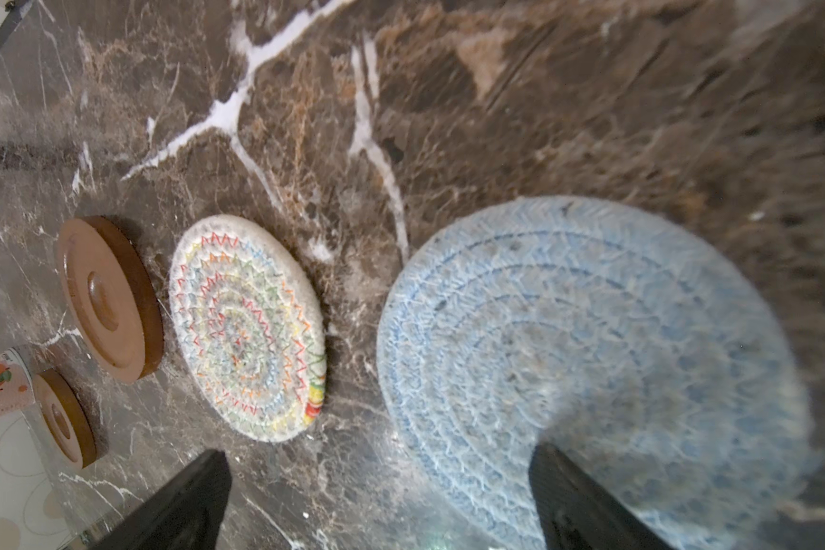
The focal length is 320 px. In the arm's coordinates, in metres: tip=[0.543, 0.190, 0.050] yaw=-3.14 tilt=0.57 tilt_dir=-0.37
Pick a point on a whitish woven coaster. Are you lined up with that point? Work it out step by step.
Whitish woven coaster: pixel (247, 328)
Spot straight below the gripper: (412, 416)
Offset right in the picture ≈ -0.084 m
Offset up in the picture ≈ 0.015 m
Picture right, in the arm's axes = (cos(yaw), sin(yaw)) = (cos(-3.14), sin(-3.14)) = (-1.000, -0.002)
Picture up, in the arm's axes = (-sin(yaw), cos(yaw)) = (0.002, -1.000)
Move = offset right × picture right + offset up × picture up = -0.084 × (-1.000, -0.002) + 0.015 × (0.002, -1.000) = (0.084, -0.015) m
New position = tip + move = (0.543, 0.190) + (0.084, -0.015) = (0.627, 0.175) m
Distance to move = √(0.084² + (-0.015)²) = 0.085 m
Lined up (within 0.02 m)? 0.085 ≥ 0.02, so no
